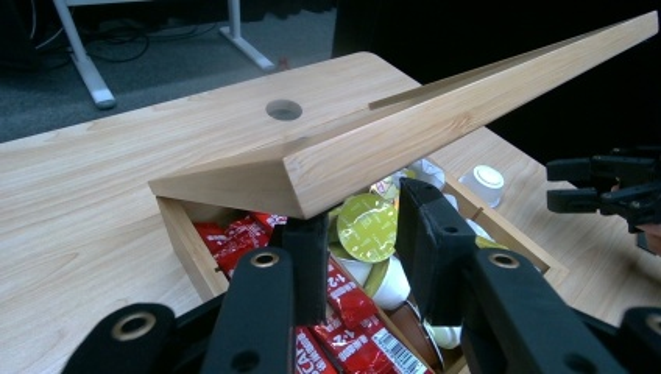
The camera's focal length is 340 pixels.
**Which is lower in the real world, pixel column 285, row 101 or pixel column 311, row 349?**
pixel column 285, row 101

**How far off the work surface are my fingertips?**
19.3 cm

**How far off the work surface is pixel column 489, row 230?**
6.5 cm

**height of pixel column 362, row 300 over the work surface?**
8.2 cm

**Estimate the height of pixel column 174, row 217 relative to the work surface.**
7.2 cm

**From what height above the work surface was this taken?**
27.9 cm

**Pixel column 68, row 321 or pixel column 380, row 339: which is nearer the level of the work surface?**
pixel column 68, row 321

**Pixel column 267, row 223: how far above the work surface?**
7.0 cm

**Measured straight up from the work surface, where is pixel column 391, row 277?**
5.5 cm

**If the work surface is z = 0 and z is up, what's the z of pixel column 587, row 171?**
7.2 cm

